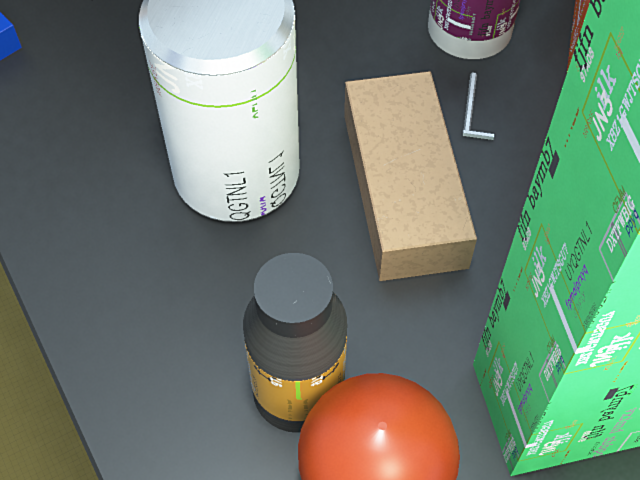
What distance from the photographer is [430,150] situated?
1.628ft

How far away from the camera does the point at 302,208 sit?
0.515 m

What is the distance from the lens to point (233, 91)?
0.419 meters

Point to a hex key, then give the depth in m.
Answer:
[470, 111], 0.543 m

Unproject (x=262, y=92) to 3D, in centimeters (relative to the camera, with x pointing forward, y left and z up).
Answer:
(42.7, 2.5, 6.3)

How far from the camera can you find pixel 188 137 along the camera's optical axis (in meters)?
0.451

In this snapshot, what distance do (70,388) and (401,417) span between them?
0.545 ft

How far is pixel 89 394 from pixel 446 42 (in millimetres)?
274

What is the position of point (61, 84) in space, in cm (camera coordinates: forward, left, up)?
(55.7, 14.4, 8.7)

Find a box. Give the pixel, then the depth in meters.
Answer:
[408,177], 0.488 meters

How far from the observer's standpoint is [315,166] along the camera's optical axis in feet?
1.733

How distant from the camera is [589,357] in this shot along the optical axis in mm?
336

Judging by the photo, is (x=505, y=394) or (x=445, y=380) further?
(x=445, y=380)

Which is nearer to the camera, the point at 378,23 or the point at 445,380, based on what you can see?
the point at 445,380

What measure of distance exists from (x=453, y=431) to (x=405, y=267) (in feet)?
0.339

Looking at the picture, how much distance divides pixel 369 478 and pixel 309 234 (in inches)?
6.26

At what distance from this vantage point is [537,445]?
411 millimetres

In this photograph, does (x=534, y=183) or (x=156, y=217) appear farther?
(x=156, y=217)

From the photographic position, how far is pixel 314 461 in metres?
0.392
